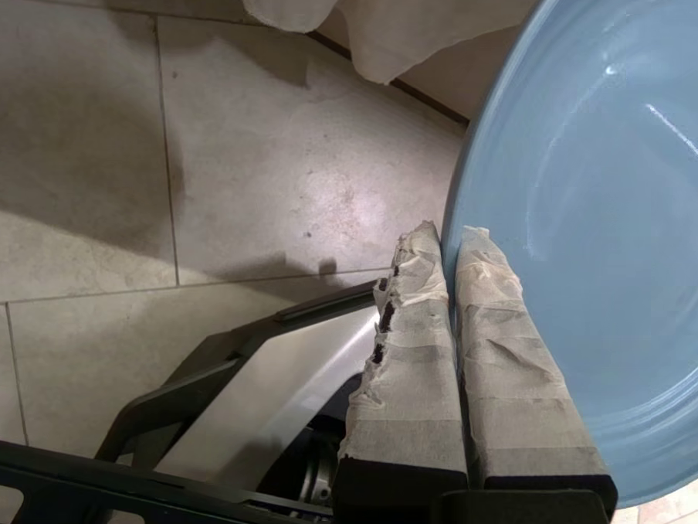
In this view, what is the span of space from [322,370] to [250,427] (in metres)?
0.081

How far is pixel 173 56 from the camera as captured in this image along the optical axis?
638 mm

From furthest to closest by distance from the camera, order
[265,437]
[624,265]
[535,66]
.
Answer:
1. [265,437]
2. [624,265]
3. [535,66]

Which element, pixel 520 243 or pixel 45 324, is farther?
pixel 45 324

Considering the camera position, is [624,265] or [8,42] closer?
[624,265]

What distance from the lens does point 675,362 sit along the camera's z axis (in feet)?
0.579

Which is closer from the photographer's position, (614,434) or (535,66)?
(535,66)

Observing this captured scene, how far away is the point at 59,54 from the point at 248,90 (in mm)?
205

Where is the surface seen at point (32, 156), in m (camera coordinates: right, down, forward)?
(-0.353, -0.118, 0.607)

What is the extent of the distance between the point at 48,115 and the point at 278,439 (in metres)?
0.449

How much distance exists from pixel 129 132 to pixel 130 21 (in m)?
0.127

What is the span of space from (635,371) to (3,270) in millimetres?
660

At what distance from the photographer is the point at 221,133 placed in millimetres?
667

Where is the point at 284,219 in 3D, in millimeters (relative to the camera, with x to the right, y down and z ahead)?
(-86, -58, 706)

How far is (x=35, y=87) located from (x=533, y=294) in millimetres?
635

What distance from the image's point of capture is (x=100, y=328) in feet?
2.125

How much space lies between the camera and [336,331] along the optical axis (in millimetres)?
485

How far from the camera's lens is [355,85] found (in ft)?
2.320

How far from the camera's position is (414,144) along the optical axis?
748 millimetres

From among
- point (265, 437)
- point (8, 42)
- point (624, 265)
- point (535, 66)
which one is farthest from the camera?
point (8, 42)

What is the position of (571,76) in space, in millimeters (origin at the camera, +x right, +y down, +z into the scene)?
(65, -54, 140)

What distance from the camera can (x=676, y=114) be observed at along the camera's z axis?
154 millimetres

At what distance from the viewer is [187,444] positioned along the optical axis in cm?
45.9
